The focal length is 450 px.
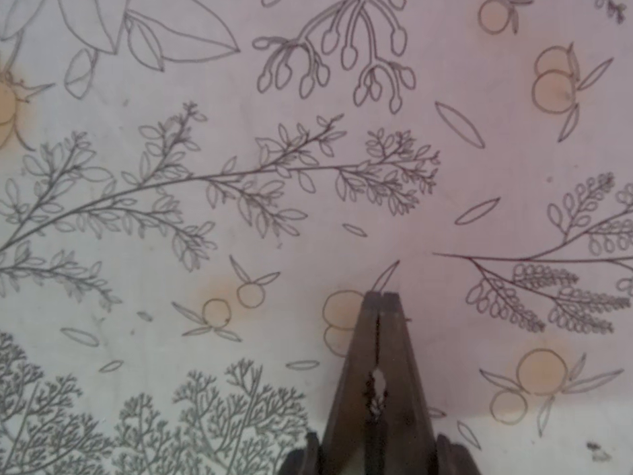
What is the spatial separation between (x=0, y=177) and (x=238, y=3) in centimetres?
6.7

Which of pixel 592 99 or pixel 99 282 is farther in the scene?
pixel 99 282

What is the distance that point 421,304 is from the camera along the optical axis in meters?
0.10

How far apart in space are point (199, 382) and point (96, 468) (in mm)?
34

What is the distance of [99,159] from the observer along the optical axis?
0.11m

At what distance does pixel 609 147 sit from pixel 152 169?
0.339 feet

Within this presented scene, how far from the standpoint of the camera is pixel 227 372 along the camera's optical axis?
113 millimetres

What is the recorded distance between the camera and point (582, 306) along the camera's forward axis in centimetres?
9.8

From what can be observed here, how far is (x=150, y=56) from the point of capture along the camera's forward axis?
10.5 centimetres

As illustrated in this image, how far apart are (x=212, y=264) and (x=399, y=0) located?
70 millimetres

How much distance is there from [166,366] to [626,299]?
109mm

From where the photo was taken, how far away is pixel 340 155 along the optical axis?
0.10 metres

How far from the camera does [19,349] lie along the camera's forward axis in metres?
0.12

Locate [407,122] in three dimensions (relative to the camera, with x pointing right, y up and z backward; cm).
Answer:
(2.1, 2.4, -9.8)

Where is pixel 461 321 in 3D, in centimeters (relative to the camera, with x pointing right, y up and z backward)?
(3.4, -1.8, -10.2)

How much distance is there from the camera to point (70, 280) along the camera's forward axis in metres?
0.12

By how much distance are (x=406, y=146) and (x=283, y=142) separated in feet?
0.09

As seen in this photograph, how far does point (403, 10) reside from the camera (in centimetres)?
9.5

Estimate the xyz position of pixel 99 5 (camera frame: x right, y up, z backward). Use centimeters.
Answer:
(-4.7, 4.8, -10.5)
